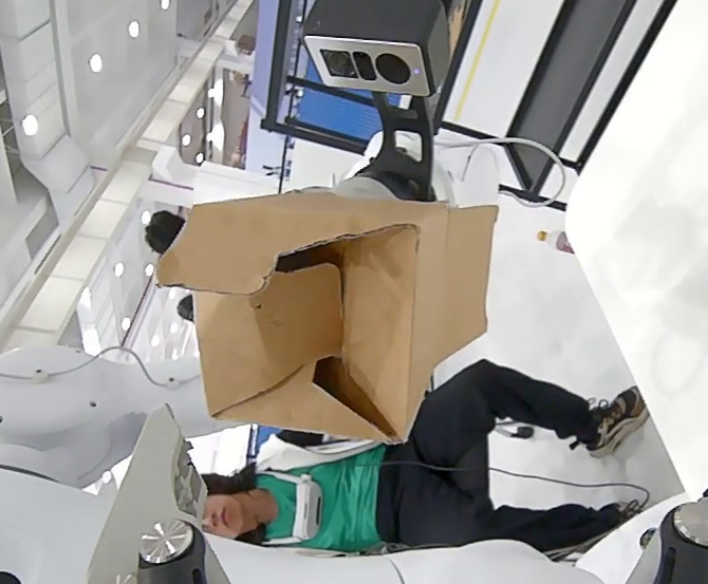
### From the camera's point of view, is the point at (29, 219) more than 7ft away? Return JSON.
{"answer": true}

### Quick one: depth of the point at (193, 151) in feet? No need to be exact. Return JSON.
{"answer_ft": 19}

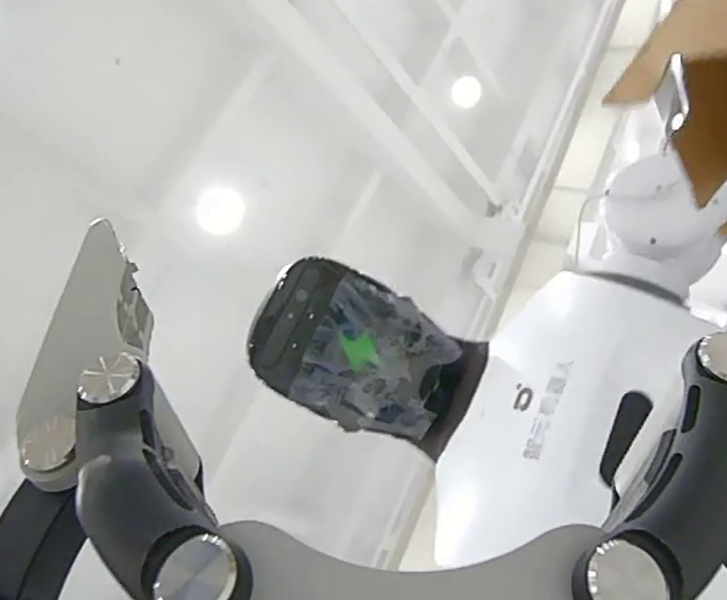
### From the camera's point of view, is the point at (384, 463) more than 30ft away? Return JSON.
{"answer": false}

### Quick one: depth of the point at (445, 274) in feet? No need to be exact. Return JSON.
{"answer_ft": 15}

